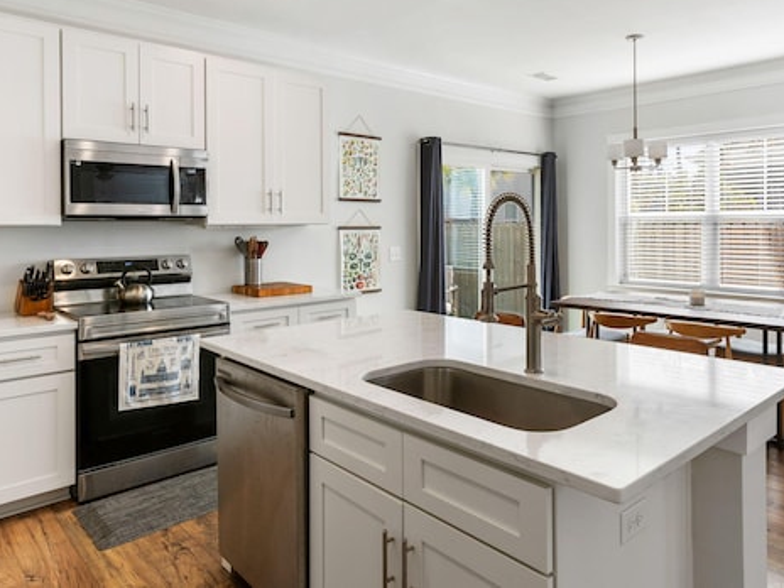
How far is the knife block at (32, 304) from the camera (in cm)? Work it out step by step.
Edge pixels: (14, 302), (53, 302)
Actual size ≈ 20.0 cm
Size in pixels = 53 − 14 = 39 px
Focal length ≈ 610 px
Depth = focal length × actual size ÷ size in pixels = 610 × 20.0 ÷ 39 = 312.8 cm
